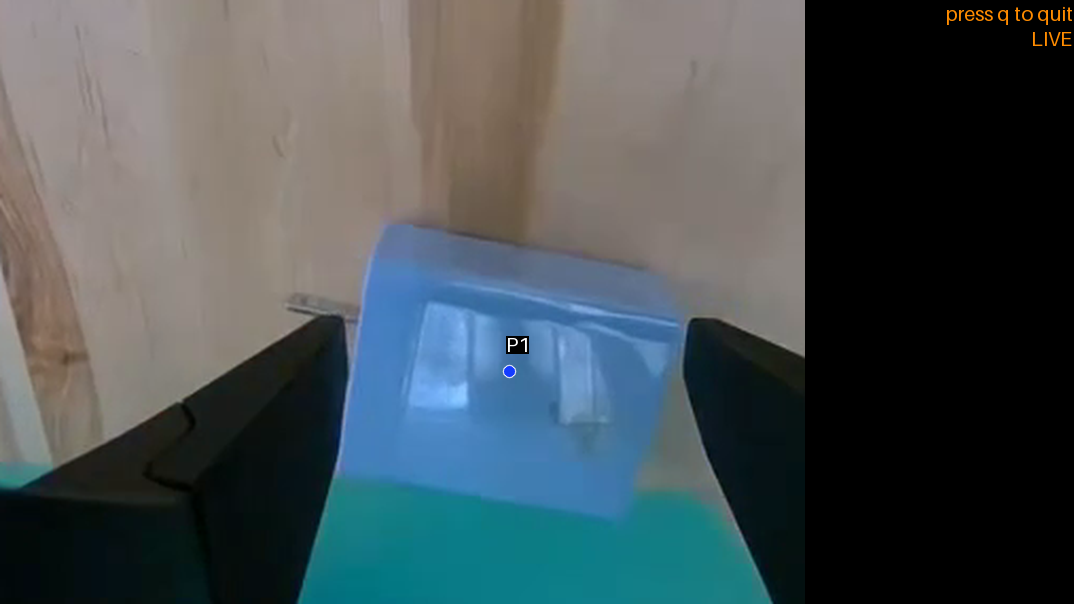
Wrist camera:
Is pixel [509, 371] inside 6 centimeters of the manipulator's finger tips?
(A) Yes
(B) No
A
